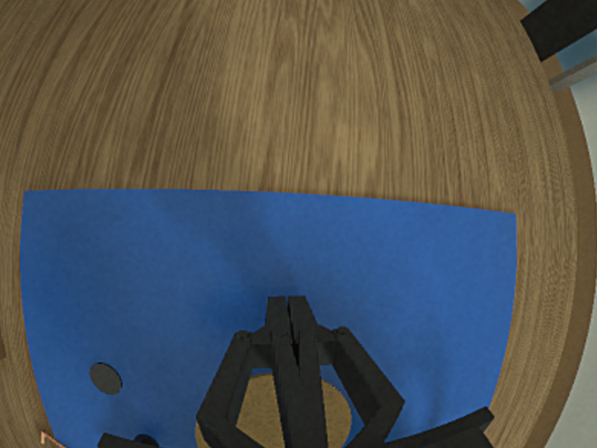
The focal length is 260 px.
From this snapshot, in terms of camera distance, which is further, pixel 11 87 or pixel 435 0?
pixel 435 0

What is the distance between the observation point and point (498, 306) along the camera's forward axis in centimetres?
18.6

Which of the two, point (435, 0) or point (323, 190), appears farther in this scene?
point (435, 0)

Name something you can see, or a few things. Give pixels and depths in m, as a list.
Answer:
- coin (106, 378): 0.110 m

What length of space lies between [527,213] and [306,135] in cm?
25.5

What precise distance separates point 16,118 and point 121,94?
0.349 feet

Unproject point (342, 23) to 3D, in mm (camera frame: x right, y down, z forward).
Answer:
(42, -166, 172)

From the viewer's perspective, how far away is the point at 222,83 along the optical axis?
145mm

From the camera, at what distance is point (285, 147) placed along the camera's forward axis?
0.15 metres

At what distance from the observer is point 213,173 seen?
140mm

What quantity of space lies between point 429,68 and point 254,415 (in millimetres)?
302

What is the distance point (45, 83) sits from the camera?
0.11 meters

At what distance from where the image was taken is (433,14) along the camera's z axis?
20.7 cm

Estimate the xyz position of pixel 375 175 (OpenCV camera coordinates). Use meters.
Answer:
(0.051, -0.031, 0.163)

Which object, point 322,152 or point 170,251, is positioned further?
point 322,152

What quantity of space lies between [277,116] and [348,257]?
0.10 meters

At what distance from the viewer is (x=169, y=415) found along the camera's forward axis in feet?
0.39

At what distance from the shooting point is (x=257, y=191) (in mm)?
143
